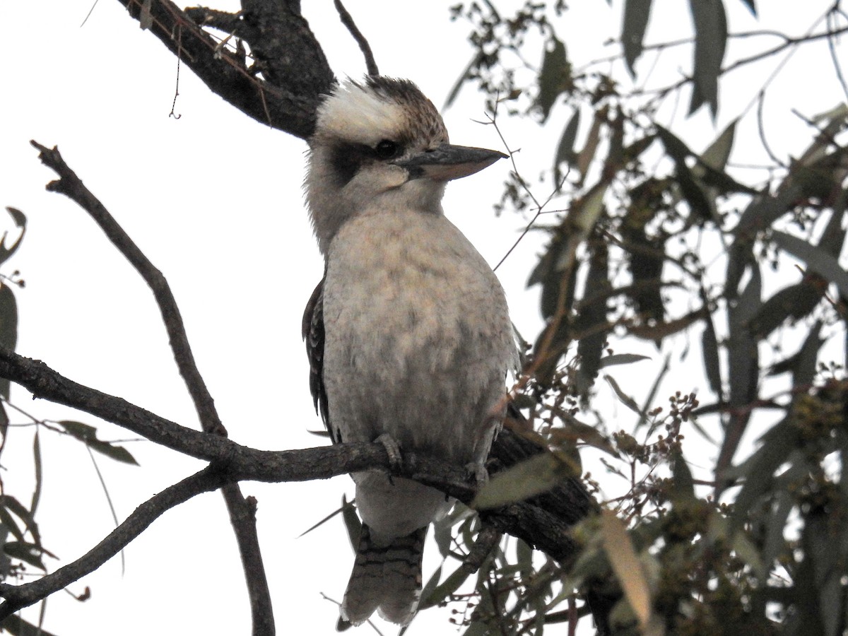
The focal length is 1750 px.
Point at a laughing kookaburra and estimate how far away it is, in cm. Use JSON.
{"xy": [401, 319], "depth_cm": 114.2}
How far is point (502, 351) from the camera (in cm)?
116.7
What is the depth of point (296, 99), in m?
1.320
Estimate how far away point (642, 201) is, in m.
0.782
